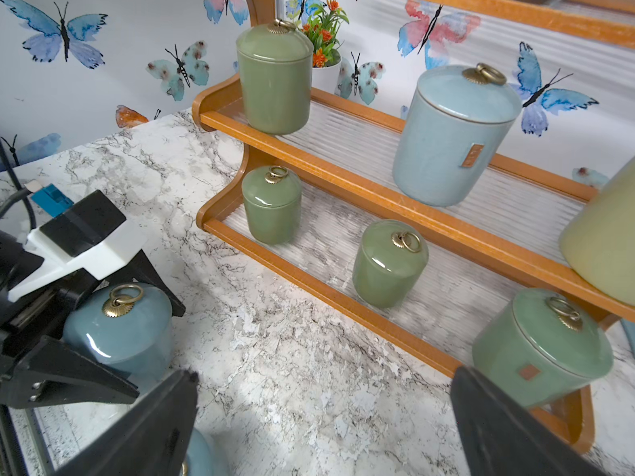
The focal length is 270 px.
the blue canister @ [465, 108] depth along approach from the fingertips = 149 mm
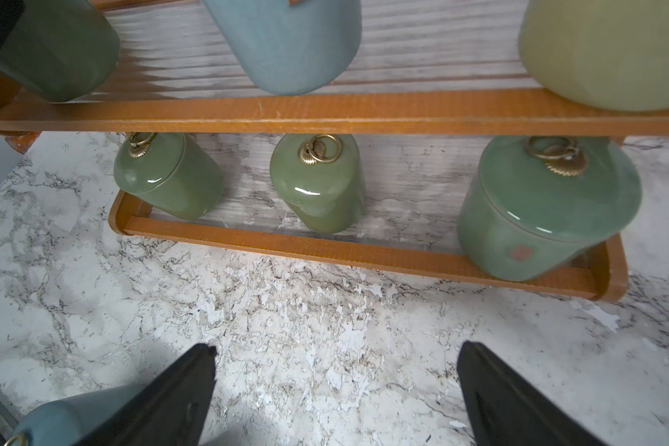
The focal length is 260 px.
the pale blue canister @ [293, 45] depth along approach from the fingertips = 79 mm
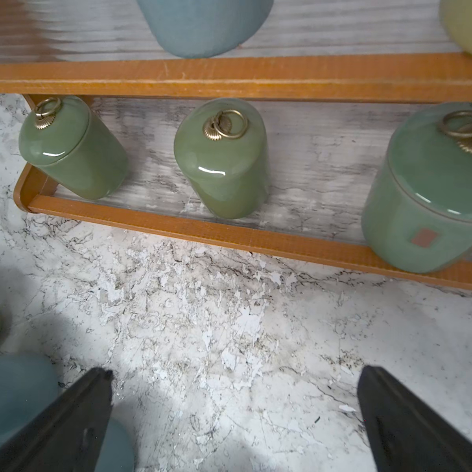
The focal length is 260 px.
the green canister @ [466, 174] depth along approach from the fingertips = 76 mm
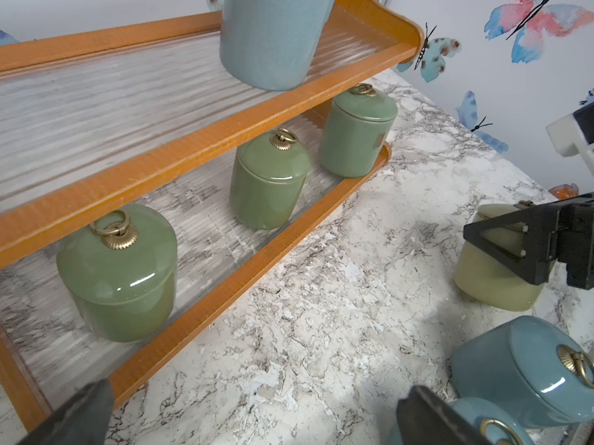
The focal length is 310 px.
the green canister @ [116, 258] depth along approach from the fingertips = 96 mm
